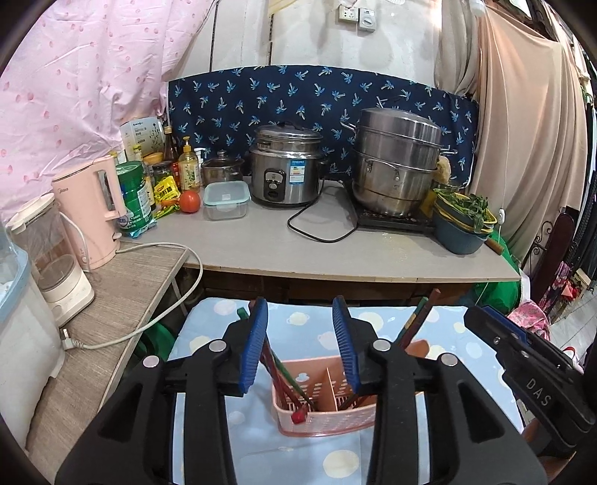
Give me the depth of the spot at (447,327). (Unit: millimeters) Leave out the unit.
413

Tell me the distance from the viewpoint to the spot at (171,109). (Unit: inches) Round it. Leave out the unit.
32

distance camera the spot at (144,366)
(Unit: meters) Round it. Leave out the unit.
0.06

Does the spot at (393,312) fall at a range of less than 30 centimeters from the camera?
No

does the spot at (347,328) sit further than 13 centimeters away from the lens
No

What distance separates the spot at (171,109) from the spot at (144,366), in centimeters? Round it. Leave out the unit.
115

